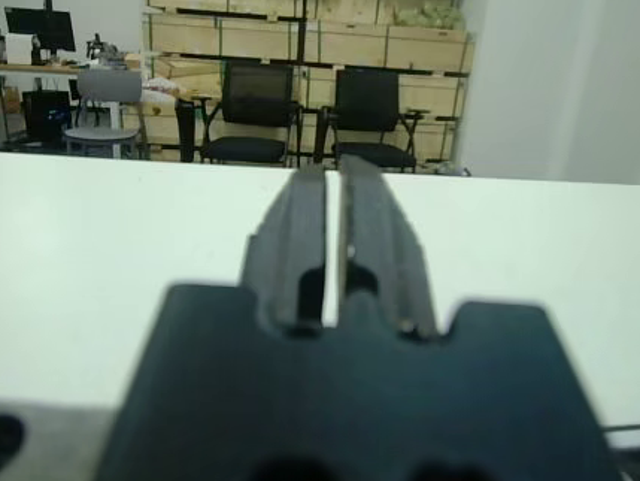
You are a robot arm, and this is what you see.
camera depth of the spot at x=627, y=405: 24 cm
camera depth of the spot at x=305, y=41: 299 cm
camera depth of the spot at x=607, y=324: 32 cm
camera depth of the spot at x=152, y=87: 301 cm
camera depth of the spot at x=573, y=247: 45 cm
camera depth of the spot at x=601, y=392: 25 cm
